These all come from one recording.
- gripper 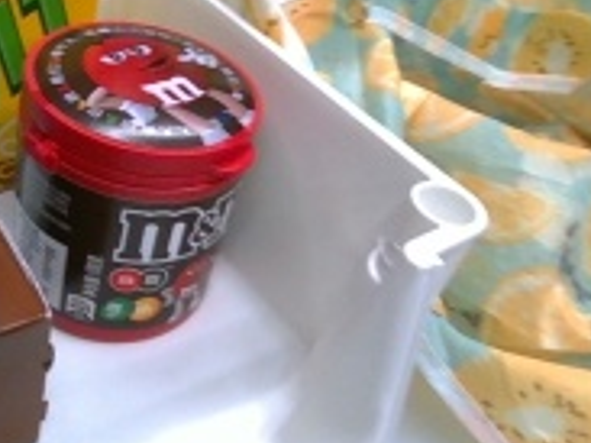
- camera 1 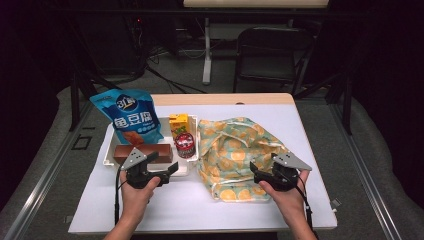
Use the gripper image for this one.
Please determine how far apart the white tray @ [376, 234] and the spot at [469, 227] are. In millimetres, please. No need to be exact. 33 millimeters
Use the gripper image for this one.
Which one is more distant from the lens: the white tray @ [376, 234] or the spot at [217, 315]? the spot at [217, 315]
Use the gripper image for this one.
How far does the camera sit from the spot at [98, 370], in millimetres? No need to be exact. 202 millimeters
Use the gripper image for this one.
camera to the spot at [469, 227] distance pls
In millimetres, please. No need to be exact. 167 millimeters
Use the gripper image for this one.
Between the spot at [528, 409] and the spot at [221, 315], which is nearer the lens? the spot at [528, 409]
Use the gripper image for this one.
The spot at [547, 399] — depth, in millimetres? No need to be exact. 192 millimeters
